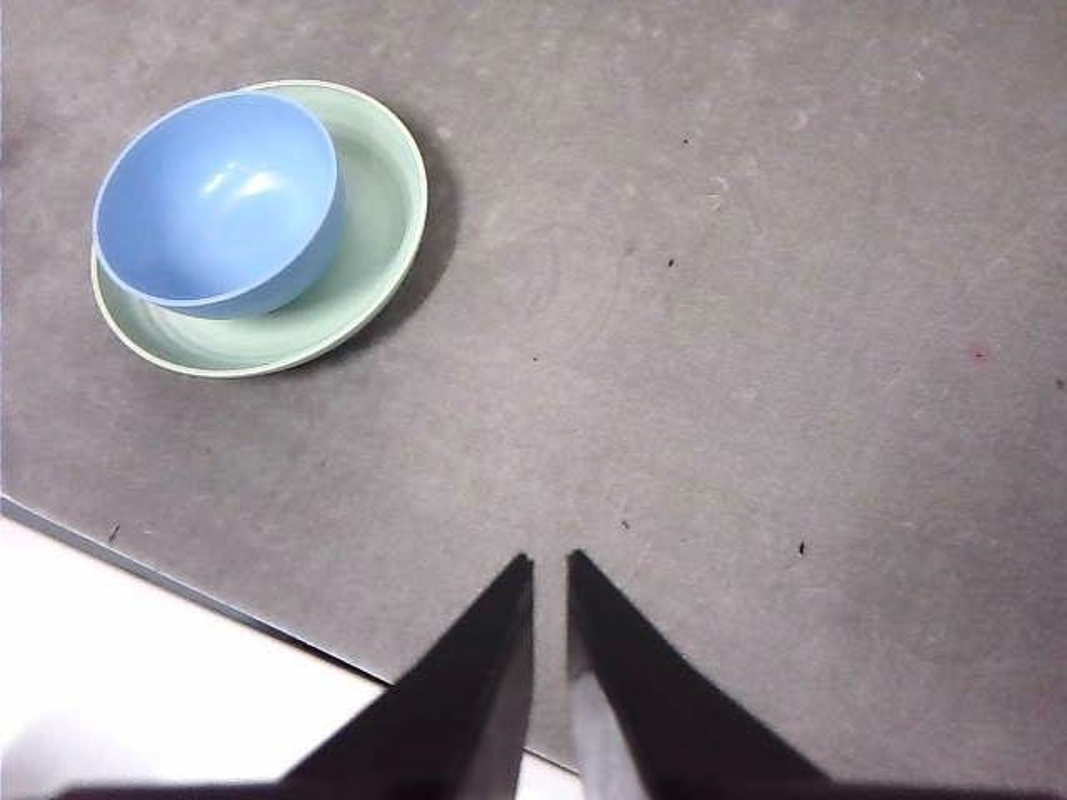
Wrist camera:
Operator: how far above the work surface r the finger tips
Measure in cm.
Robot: 23.8
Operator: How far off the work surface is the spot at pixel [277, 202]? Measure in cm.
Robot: 1.5
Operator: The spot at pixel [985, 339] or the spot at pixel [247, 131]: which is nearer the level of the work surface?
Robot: spot at pixel [985, 339]
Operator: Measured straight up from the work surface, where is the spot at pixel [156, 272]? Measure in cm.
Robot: 3.4
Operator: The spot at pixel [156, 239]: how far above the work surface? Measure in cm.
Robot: 3.2
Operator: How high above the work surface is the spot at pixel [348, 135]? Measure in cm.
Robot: 1.6
